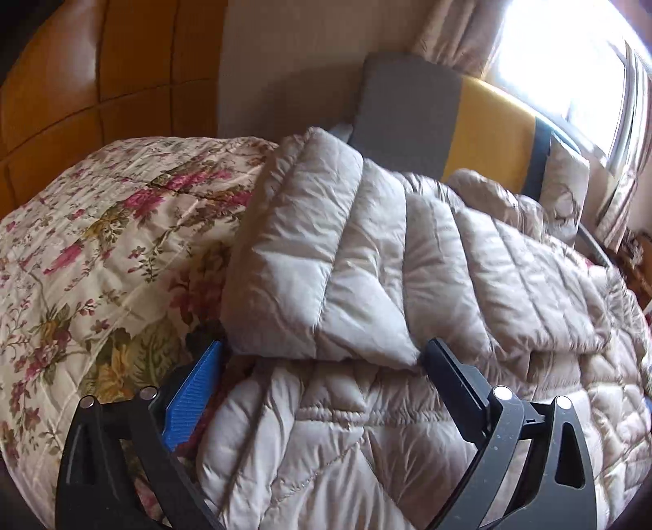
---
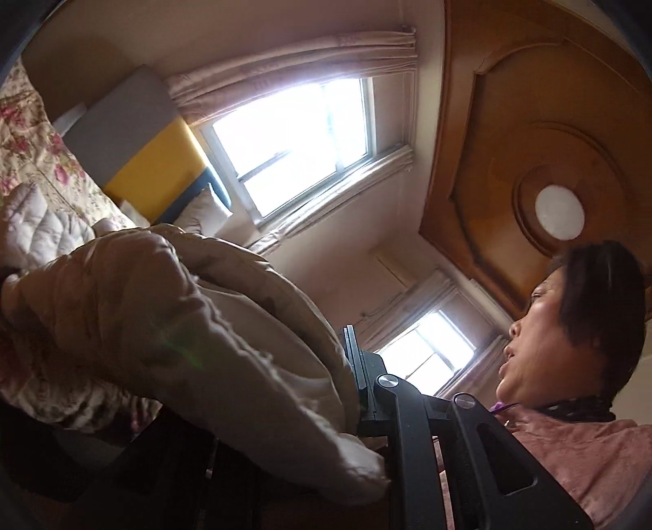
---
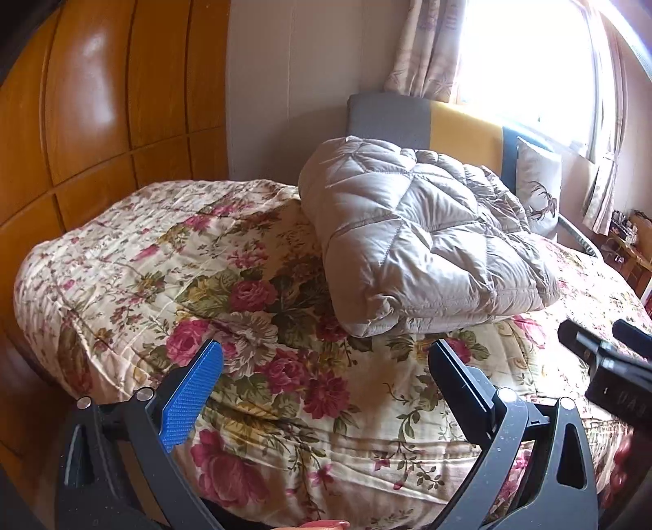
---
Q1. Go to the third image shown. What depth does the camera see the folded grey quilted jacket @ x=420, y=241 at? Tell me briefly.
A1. Close to 193 mm.

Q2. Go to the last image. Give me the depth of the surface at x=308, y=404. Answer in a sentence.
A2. The camera is 166 mm from the surface at x=308, y=404.

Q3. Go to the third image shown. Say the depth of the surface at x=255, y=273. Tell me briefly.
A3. Looks like 294 mm.

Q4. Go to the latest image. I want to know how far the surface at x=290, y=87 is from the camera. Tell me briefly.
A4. Looks like 1106 mm.

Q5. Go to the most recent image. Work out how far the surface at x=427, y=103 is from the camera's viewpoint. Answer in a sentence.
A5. The surface at x=427, y=103 sits about 865 mm away.

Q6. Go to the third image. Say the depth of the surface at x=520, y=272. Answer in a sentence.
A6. The camera is 180 mm from the surface at x=520, y=272.

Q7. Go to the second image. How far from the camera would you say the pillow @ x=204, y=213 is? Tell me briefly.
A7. Roughly 1240 mm.

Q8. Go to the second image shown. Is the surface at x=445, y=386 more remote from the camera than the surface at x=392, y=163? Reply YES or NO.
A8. YES

